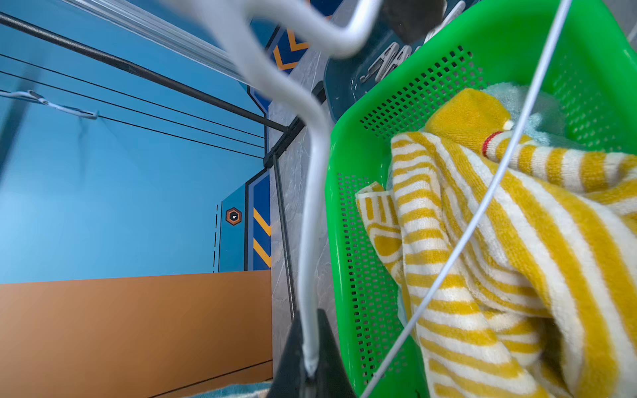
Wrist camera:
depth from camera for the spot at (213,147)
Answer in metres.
About 0.64 metres
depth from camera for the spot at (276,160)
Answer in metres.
About 0.66 metres
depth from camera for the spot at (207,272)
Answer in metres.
About 0.53 metres
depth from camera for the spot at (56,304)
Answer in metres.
About 0.38 metres
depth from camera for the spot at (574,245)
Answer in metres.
About 0.11 metres
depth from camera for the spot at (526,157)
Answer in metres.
About 0.16 metres
